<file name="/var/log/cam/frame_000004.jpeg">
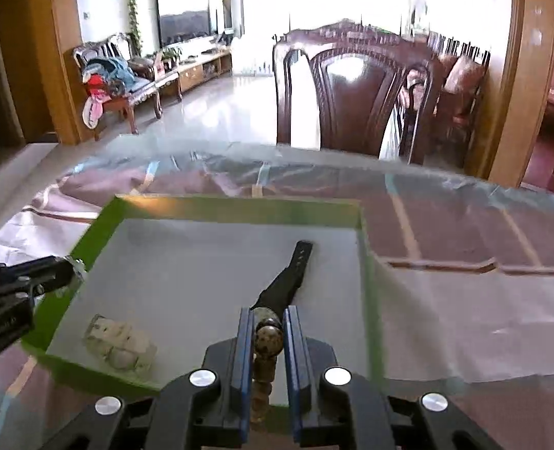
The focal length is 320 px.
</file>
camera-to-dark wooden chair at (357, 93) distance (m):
0.761
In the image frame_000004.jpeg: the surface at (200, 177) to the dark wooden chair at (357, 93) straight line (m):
0.503
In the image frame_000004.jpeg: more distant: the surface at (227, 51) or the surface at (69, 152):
surface at (227, 51)
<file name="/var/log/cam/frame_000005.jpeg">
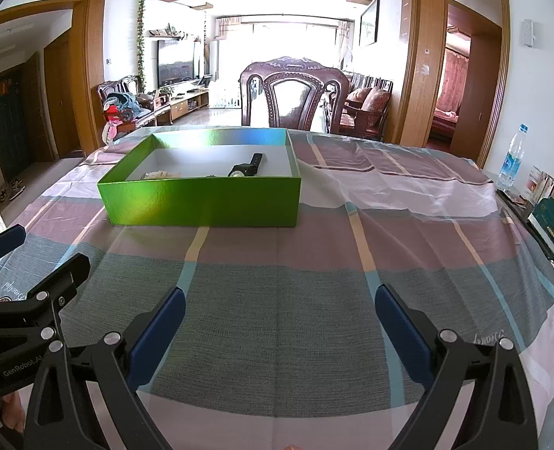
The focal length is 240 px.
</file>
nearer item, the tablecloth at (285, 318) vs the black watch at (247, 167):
tablecloth
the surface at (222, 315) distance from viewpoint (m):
0.211
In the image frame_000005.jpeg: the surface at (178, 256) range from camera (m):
0.264
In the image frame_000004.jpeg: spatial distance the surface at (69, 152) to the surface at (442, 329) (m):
3.338
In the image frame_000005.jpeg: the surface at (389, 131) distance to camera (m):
2.076
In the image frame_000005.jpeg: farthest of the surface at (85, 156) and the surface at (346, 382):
surface at (85, 156)
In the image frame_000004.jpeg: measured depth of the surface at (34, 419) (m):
0.187
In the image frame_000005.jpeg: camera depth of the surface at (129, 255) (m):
0.258
